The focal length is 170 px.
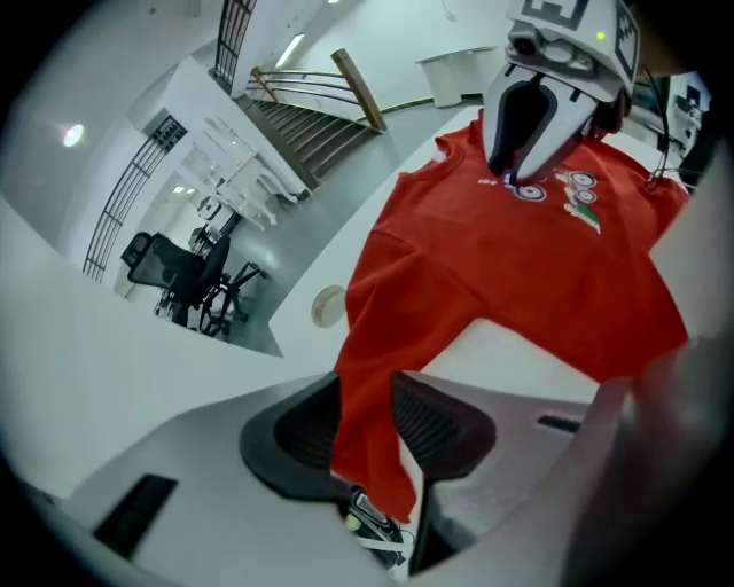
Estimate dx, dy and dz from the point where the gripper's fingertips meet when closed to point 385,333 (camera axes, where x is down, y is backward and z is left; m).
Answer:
(-0.016, -0.042, -0.011)

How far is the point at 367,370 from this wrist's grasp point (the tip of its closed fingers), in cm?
4.1

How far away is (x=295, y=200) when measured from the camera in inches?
74.13

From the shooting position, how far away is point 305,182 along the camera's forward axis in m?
1.72

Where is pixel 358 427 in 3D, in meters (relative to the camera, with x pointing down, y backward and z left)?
(0.121, -0.130, 0.005)

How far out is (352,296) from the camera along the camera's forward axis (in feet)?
0.61

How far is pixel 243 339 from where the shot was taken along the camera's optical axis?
117.3 centimetres

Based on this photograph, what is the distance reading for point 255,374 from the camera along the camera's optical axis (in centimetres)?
28.9

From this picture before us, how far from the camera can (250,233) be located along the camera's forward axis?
2359 millimetres

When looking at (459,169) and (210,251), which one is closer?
(459,169)

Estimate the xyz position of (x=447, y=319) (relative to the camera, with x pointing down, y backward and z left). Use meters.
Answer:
(0.024, -0.135, -0.069)

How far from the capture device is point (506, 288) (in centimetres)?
12.4

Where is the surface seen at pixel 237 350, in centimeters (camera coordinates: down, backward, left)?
(12.5, -30.6, 26.6)

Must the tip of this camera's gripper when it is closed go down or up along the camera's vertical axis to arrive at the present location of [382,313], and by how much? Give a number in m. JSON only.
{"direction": "up", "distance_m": 0.033}

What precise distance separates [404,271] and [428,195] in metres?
0.14

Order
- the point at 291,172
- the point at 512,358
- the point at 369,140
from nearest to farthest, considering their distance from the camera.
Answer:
the point at 512,358, the point at 291,172, the point at 369,140

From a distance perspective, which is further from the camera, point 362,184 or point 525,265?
point 362,184

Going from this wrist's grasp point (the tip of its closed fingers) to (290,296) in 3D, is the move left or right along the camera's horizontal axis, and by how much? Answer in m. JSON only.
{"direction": "left", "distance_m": 0.126}

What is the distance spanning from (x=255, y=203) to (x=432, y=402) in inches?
89.74

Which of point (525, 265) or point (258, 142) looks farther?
point (258, 142)

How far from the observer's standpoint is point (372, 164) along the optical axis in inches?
59.88

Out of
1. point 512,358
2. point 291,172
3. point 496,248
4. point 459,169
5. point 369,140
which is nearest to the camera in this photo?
point 512,358

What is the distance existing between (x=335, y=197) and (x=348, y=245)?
1.50m

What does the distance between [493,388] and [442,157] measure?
331 millimetres

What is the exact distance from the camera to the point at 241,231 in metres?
2.83

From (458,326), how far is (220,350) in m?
0.39

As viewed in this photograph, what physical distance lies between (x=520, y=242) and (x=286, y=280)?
1342 mm
